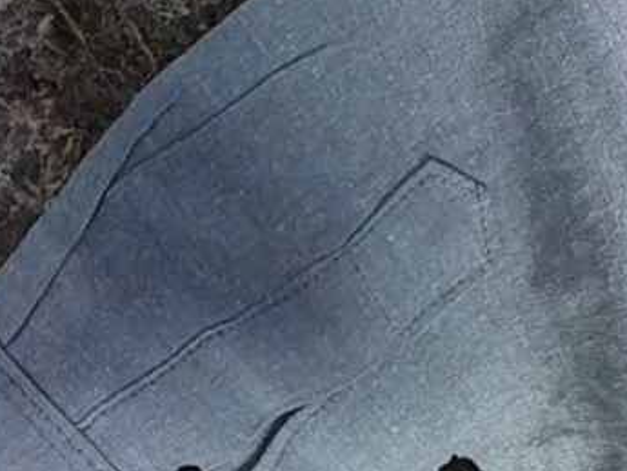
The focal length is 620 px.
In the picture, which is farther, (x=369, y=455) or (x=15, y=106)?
(x=369, y=455)

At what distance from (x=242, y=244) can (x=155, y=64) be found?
0.04m

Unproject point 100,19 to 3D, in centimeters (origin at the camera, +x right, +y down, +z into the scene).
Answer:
(-4.0, -3.9, 10.6)

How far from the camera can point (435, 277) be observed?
0.13m

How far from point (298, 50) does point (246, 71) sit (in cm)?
1.1

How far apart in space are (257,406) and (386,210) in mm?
48

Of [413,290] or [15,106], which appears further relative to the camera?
[413,290]

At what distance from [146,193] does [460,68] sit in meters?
0.07

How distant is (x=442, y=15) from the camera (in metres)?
0.12

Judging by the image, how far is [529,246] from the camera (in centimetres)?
13.1

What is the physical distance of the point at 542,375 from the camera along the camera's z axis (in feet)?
0.46

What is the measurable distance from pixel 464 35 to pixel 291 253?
5.6cm

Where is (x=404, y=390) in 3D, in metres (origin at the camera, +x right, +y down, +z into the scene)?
(0.020, 0.034, 0.132)

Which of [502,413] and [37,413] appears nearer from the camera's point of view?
[37,413]

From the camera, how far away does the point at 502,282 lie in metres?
0.13

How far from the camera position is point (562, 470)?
15.1 centimetres

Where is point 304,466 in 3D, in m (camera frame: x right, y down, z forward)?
(-0.002, 0.050, 0.130)

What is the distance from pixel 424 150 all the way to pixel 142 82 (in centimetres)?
5.7

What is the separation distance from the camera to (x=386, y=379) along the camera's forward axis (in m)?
0.13

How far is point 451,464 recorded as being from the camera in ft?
0.31

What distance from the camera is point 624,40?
0.361 feet
